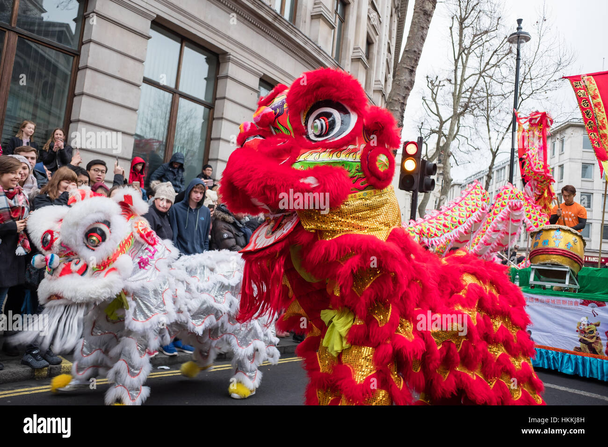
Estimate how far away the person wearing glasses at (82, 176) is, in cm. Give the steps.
Edge pixels: (79, 166), (85, 185)
Actual size ≈ 25.4 cm
Size in pixels = √((85 − 79)² + (185 − 166)²) = 20 px
Focal length ≈ 440 px
Distance from the camera = focal length × actual size / size in pixels = 440 × 25.4 / 20 = 558.8 cm
